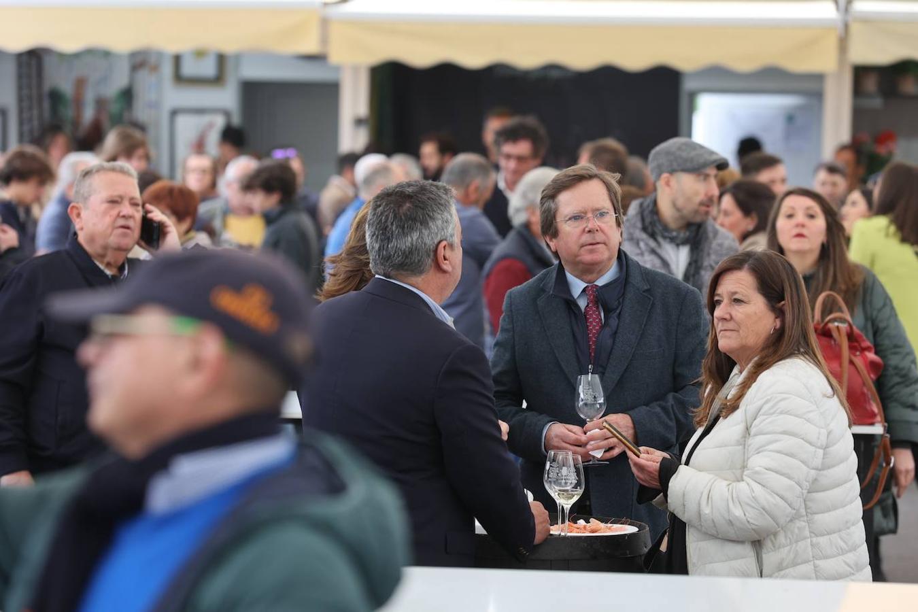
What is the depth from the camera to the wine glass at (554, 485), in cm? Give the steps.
Edge pixels: (567, 451), (560, 534)
Physical size parallel to the image plane ≈ 21.5 cm
Size in the image = √((567 - 560)² + (534 - 451)²) = 83 px
Focal length ≈ 2340 px
Depth = focal length × physical size / size in the image = 2340 × 21.5 / 83 = 606.1 cm
